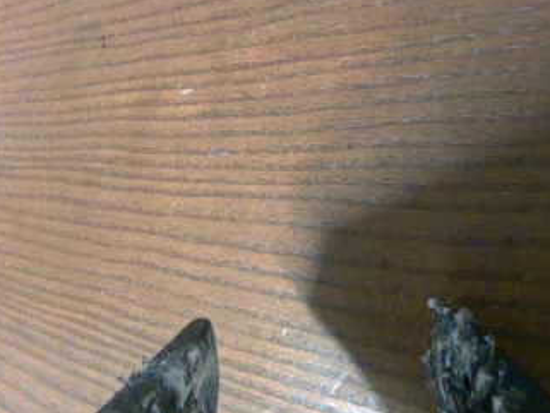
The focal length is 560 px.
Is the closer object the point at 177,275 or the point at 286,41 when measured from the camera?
the point at 286,41

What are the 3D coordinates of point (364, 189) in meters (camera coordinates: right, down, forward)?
(0.017, -0.003, 0.106)

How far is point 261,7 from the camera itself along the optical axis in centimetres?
12.1

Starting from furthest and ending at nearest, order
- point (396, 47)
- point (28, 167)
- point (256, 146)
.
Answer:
1. point (28, 167)
2. point (256, 146)
3. point (396, 47)

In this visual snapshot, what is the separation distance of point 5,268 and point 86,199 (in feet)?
0.17

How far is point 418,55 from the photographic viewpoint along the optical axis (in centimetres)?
9.8

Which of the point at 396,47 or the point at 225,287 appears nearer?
the point at 396,47

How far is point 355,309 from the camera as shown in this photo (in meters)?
0.11

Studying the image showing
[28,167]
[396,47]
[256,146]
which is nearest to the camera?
[396,47]

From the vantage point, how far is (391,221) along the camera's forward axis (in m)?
0.10

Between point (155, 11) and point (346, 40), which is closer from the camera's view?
point (346, 40)

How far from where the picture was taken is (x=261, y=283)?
0.12 metres

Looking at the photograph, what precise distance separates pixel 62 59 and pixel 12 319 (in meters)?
0.09

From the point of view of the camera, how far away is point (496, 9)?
0.292 ft

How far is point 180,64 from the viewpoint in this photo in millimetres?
137

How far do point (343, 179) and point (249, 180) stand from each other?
2.4 cm

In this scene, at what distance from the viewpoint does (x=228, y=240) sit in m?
0.13

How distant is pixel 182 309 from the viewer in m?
0.14

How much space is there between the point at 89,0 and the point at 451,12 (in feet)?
0.36

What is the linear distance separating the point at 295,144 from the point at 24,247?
4.42 inches

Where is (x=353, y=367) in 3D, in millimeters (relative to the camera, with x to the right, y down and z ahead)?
(16, 31, 109)

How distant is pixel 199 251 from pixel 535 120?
81mm

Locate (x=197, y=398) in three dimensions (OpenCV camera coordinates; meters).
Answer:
(-0.011, 0.027, 0.080)
